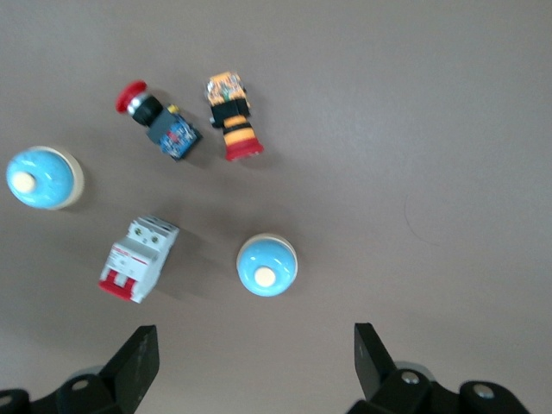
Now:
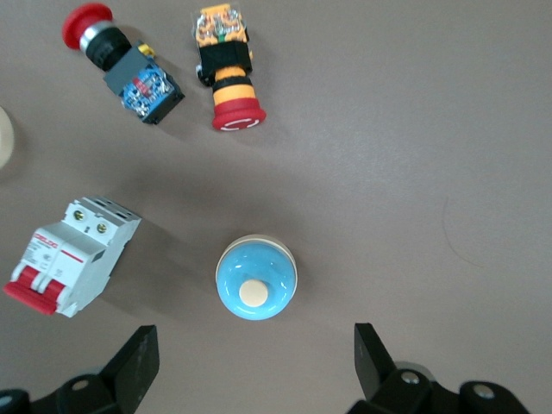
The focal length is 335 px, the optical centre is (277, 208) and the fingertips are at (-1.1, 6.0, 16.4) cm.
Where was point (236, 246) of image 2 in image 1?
[250, 243]
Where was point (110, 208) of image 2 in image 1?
[157, 223]
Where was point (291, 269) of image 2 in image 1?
[291, 257]
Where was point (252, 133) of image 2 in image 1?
[254, 159]
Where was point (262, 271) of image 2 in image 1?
[270, 261]
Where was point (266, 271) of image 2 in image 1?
[273, 260]
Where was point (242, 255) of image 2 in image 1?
[255, 250]
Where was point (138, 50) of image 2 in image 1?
[168, 111]
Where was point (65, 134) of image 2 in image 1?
[120, 172]
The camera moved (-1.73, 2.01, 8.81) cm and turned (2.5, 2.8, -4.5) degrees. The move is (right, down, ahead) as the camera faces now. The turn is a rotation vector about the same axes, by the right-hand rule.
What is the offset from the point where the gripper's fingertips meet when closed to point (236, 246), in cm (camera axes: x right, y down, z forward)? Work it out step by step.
In image 1: (250, 243)
Lens distortion: small
Without the rotation = (250, 243) rotated by (-2.5, -2.8, 4.5) degrees = (230, 255)
Disparity in y = 255 - 246 = 9 px, too small to triangulate
Depth ≈ 25.0 cm
Right of the camera = (x - centre x) * depth / focal length = (236 - 277) * 25.0 / 335 = -3.1 cm
Down from the camera = (y - centre y) * depth / focal length = (246 - 208) * 25.0 / 335 = 2.8 cm
From the fingertips = (right, down, depth) - fingertips = (-3.1, 2.8, 25.0) - (-1.1, 6.0, 16.4) = (-2.0, -3.2, 8.6) cm
Between the fingers? no
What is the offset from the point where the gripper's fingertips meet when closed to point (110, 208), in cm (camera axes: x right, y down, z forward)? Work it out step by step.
In image 1: (157, 223)
Lens distortion: small
Without the rotation = (157, 223) rotated by (-2.5, -2.8, 4.5) degrees = (136, 228)
Disparity in x = 136 - 110 = 26 px
Pixels from centre = 136 - 277 = -141 px
Depth = (focal length * move right - pixels from centre * move ahead) / disparity = (335 * (-1.73) - (-141) * 8.81) / 26 = (-579.55 - (-1242.21)) / 26 = 662.66 / 26 = 25.5 cm
Right of the camera = (x - centre x) * depth / focal length = (110 - 277) * 25.5 / 335 = -12.7 cm
Down from the camera = (y - centre y) * depth / focal length = (208 - 208) * 25.5 / 335 = 0.0 cm
From the fingertips = (right, down, depth) - fingertips = (-12.7, 0.0, 25.5) - (-1.1, 6.0, 16.4) = (-11.6, -6.0, 9.1) cm
Between the fingers? no
